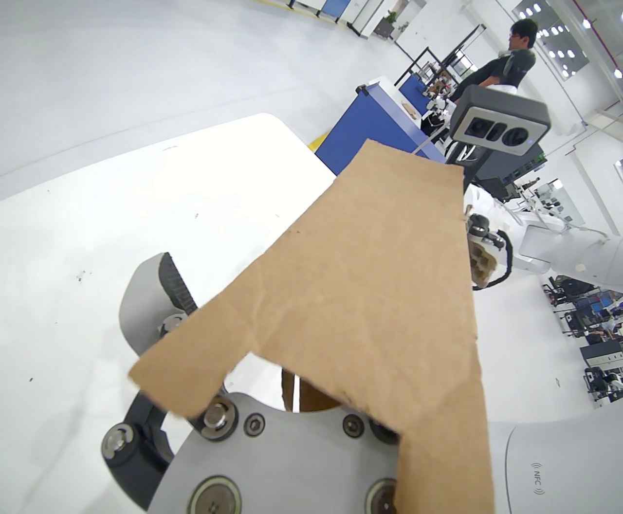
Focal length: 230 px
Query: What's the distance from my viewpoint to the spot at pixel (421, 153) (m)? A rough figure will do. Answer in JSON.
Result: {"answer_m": 0.90}
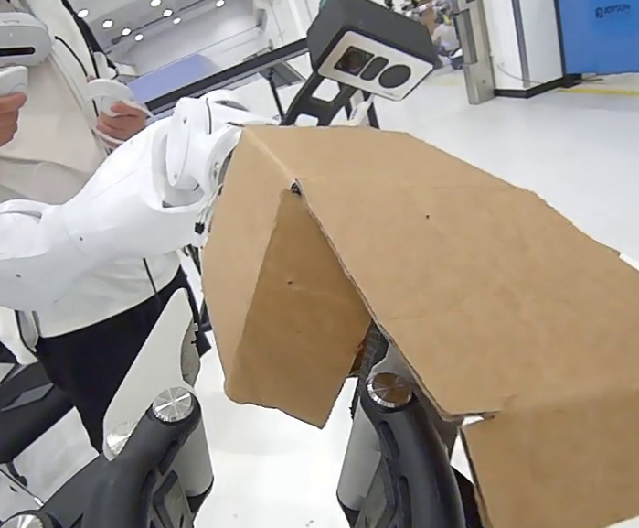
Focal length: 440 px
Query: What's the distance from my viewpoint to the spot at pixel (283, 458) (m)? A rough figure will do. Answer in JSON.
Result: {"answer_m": 0.44}
